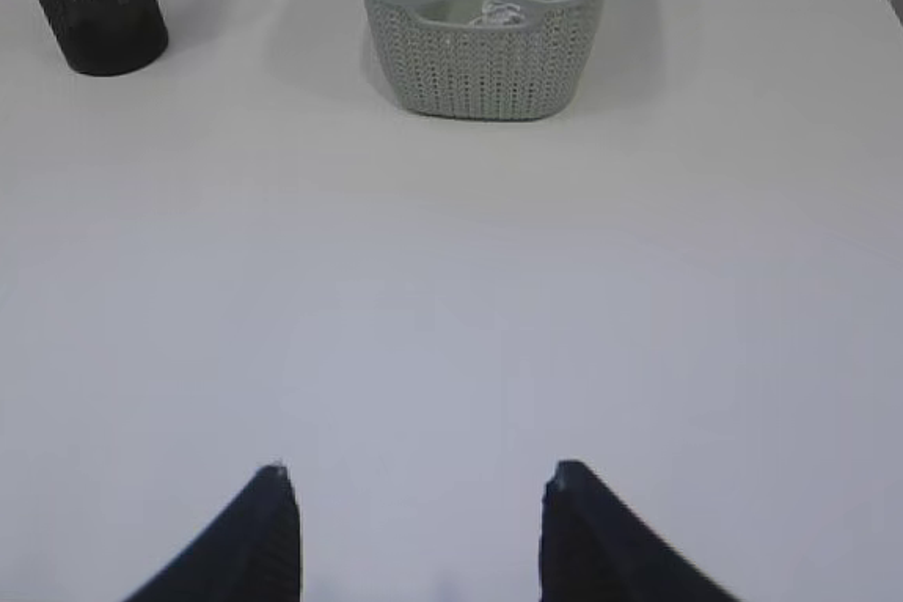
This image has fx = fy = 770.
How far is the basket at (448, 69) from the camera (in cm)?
49.0
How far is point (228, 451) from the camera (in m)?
0.385
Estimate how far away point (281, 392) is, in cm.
40.5
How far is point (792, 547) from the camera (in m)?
0.341
